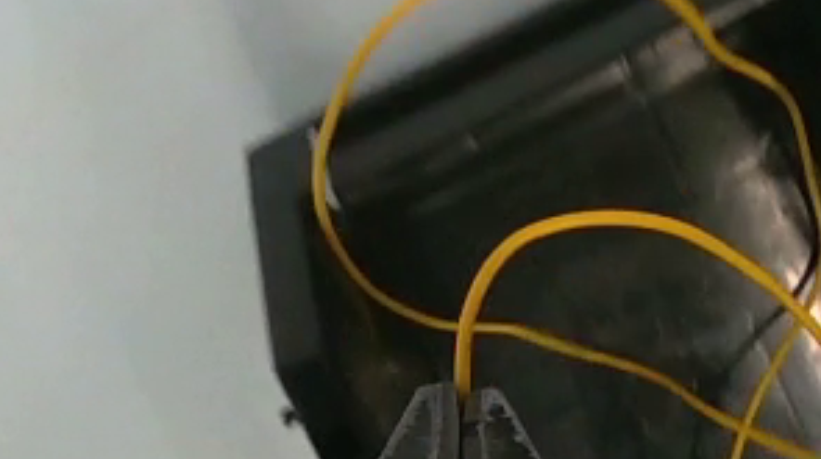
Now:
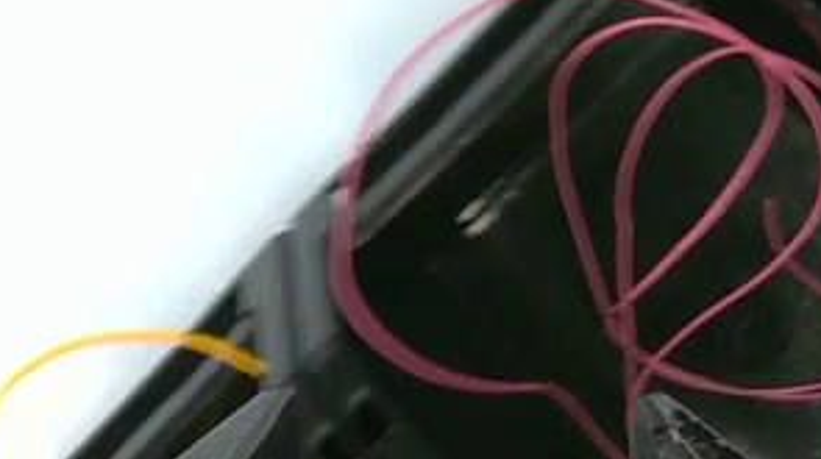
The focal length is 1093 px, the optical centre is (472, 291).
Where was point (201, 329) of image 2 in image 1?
out of view
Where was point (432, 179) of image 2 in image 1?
out of view
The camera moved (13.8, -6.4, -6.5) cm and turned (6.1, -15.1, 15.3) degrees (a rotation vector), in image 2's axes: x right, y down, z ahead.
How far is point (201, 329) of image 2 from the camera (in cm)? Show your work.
Same point in image 1: out of view, so can't triangulate
Depth ≈ 26.3 cm
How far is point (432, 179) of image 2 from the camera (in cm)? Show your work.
Same point in image 1: out of view, so can't triangulate
Depth ≈ 23.7 cm
